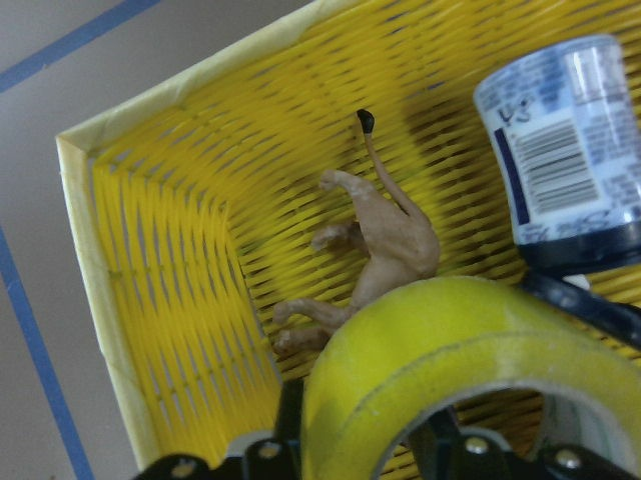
Judging by eye, point (350, 363) is fourteen centimetres from the camera.
Between point (382, 18) and point (53, 244), the one more in the foreground is point (382, 18).
Depth-wise, of point (619, 96) and point (214, 181), the nearer is point (619, 96).
Taking point (592, 310) as the reference, point (181, 426) is farther away by three centimetres.
Between point (592, 310) and point (181, 426), the distance is fourteen centimetres.
